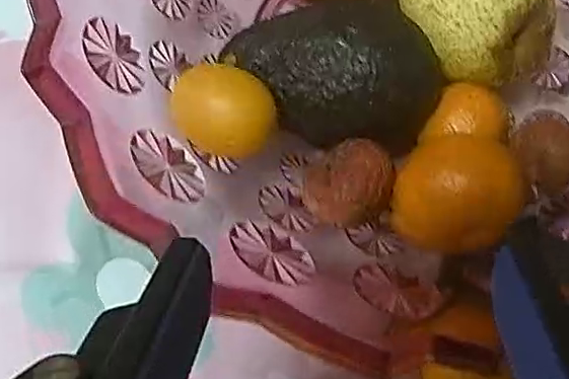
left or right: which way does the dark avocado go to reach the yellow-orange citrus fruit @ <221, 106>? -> Left.
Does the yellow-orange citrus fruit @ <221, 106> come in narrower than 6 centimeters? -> Yes.
